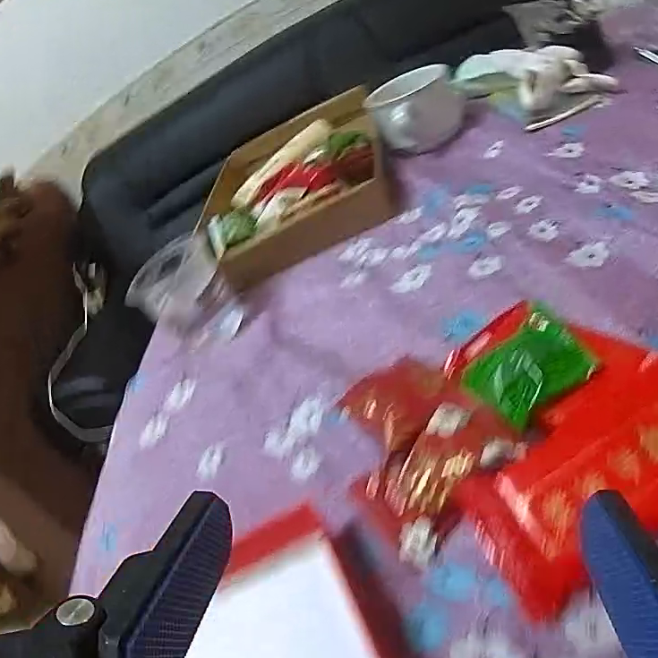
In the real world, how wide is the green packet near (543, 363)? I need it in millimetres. Close to 48 mm.
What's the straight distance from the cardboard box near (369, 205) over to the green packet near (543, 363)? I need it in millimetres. approx 251 mm
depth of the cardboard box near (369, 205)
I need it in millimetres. Its depth is about 433 mm.
